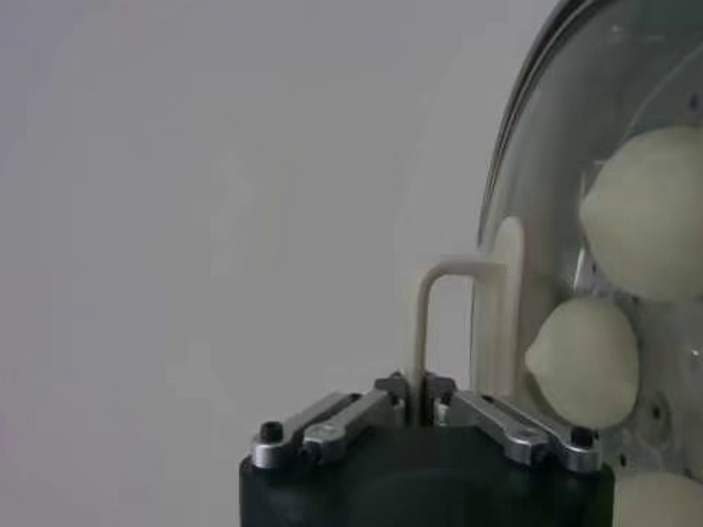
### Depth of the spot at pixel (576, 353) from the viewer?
Roughly 244mm.

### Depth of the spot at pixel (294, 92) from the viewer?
Roughly 451mm.

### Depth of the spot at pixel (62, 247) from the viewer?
Roughly 468mm.

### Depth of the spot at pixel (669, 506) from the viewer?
Roughly 181mm.

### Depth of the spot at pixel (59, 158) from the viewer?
Roughly 459mm.

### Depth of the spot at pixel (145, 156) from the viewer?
Roughly 457mm.

